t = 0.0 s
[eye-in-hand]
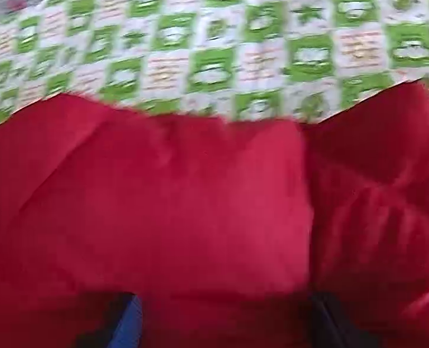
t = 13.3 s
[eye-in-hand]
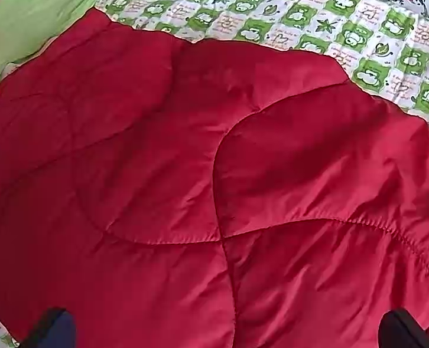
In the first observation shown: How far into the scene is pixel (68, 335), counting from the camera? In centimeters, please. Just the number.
10.4

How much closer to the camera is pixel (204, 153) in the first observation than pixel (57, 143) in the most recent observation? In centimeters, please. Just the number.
12.7

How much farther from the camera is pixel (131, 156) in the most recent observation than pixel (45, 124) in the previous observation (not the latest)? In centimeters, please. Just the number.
9.0

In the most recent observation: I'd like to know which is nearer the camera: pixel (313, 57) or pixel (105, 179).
pixel (105, 179)

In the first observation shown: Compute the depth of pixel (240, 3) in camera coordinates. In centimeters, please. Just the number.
31.2

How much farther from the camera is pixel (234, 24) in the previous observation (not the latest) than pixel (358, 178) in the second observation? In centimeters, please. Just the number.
9.7

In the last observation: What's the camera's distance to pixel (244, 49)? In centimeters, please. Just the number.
28.7

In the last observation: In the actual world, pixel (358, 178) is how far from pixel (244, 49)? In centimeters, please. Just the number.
14.5

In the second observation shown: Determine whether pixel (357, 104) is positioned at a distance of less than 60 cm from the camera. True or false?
True

